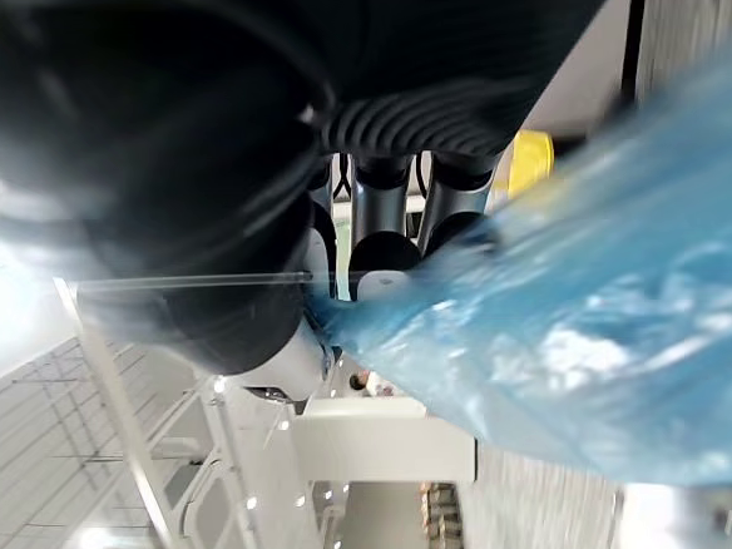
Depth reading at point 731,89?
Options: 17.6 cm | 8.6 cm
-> 8.6 cm
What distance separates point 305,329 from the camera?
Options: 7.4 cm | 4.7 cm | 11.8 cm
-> 7.4 cm
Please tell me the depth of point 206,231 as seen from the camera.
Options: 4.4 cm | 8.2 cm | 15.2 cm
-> 4.4 cm
